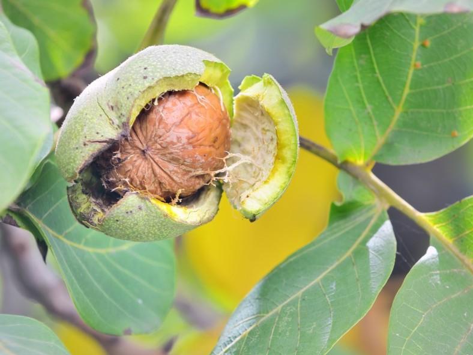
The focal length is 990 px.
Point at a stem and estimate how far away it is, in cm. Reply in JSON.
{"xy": [367, 181], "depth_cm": 30.3}
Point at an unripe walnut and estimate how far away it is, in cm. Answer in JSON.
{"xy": [175, 144], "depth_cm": 27.0}
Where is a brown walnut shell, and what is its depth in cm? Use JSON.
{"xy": [170, 146], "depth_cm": 26.9}
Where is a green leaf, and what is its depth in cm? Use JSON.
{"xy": [416, 86], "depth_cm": 29.4}
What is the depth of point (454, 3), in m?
0.235
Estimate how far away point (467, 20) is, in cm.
28.2
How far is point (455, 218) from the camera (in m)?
0.291
